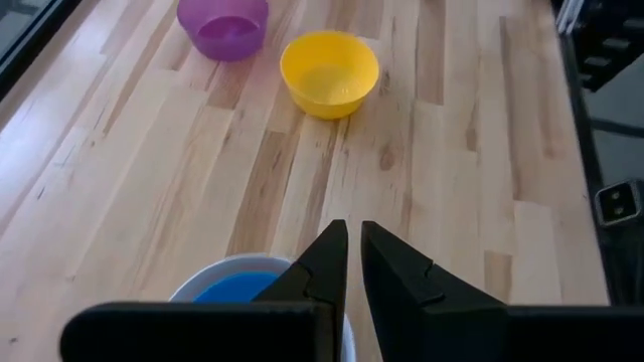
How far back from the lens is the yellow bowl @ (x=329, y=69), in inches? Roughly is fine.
18 in
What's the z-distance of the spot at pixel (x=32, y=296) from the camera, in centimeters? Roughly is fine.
30 cm
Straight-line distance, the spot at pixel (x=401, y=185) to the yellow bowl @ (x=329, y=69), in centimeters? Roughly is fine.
19 cm
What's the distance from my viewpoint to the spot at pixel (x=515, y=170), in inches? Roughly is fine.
16 in
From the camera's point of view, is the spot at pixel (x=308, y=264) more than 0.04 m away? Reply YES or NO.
YES
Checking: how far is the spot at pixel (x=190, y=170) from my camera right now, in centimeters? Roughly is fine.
37 cm
